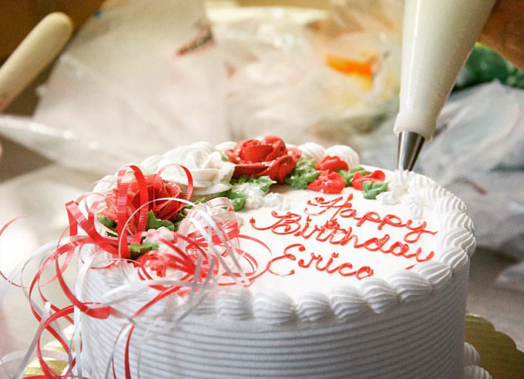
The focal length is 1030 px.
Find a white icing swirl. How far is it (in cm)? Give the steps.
Pixel: (198, 168)
Edge pixels: (160, 159), (231, 177)
Apparent span = √((231 - 160)² + (177 - 159)²) = 73 px
Real span ≈ 4.4 cm
Distance = focal length · real span / apparent span = 1030 · 4.4 / 73 = 62.1 cm
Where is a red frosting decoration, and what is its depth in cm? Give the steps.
Pixel: (153, 194)
Edge pixels: (105, 201), (183, 194)
Apparent span = √((183 - 105)² + (201 - 194)²) = 78 px
Real span ≈ 4.4 cm
Distance = focal length · real span / apparent span = 1030 · 4.4 / 78 = 58.1 cm
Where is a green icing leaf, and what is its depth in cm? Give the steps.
Pixel: (255, 182)
Edge pixels: (231, 180), (276, 182)
Apparent span = √((276 - 231)² + (182 - 180)²) = 45 px
Real span ≈ 2.8 cm
Distance = focal length · real span / apparent span = 1030 · 2.8 / 45 = 64.1 cm
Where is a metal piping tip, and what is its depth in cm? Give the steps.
Pixel: (408, 149)
Edge pixels: (403, 169), (413, 132)
Apparent span = √((413 - 403)² + (169 - 132)²) = 38 px
Real span ≈ 2.3 cm
Distance = focal length · real span / apparent span = 1030 · 2.3 / 38 = 62.3 cm
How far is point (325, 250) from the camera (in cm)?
57.4
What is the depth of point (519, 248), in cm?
86.9
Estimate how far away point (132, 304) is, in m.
0.527
